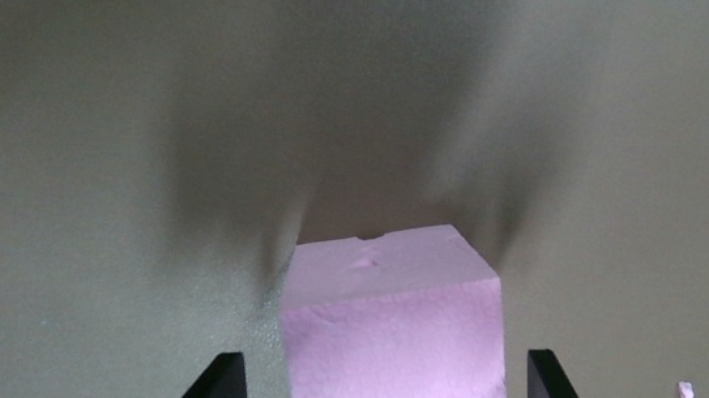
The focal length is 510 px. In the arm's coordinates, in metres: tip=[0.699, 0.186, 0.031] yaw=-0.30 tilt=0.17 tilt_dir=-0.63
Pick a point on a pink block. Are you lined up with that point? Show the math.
Pink block: pixel (393, 316)
Where the gripper would land: (387, 359)
Error right in the image ~ 0.000 m
Error up in the image ~ 0.027 m
Image right, in the arm's axes = (cos(yaw), sin(yaw)) = (cos(-0.30), sin(-0.30)) = (0.955, -0.296)
Image up, in the arm's axes = (-sin(yaw), cos(yaw)) = (0.296, 0.955)
Move = error right * image right + error up * image up = 0.000 * (0.955, -0.296) + 0.027 * (0.296, 0.955) = (0.008, 0.026) m
Target = tip + move = (0.699, 0.186) + (0.008, 0.026) = (0.707, 0.212) m
Distance to move = sqrt(0.008**2 + 0.026**2) = 0.027 m
Lined up (within 0.02 m)? 0.027 >= 0.02, so no
